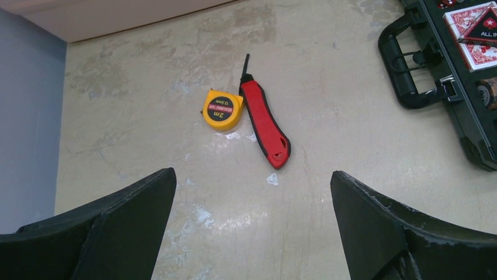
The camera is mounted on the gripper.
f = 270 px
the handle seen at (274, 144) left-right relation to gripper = right
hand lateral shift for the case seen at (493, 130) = right by 27.5 cm
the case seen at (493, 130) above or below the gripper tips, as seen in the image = above
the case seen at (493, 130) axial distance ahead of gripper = 13.0 cm
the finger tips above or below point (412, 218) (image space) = above
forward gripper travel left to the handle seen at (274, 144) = 15.7 cm
